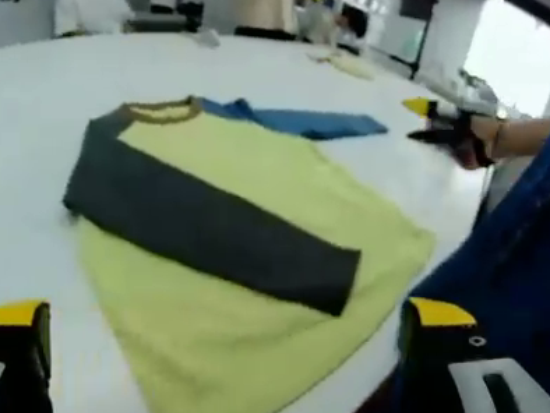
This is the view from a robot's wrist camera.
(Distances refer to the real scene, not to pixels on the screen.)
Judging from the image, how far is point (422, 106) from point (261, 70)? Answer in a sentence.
The distance from point (422, 106) to point (261, 70) is 503 mm.

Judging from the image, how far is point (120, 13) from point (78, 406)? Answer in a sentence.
The distance from point (120, 13) to point (78, 406) is 1790 mm.

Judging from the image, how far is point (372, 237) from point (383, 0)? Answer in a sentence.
The distance from point (372, 237) to point (383, 0) is 5023 mm.

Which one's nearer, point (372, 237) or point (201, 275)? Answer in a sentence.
Between point (372, 237) and point (201, 275), the one more in the foreground is point (201, 275).

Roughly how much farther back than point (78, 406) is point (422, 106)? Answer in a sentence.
The additional distance from the camera to point (422, 106), beyond point (78, 406), is 317 mm.

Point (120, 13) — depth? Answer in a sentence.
Point (120, 13) lies at roughly 1229 mm from the camera.

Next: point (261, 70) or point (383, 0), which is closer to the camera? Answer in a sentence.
Between point (383, 0) and point (261, 70), the nearer to the camera turns out to be point (261, 70).

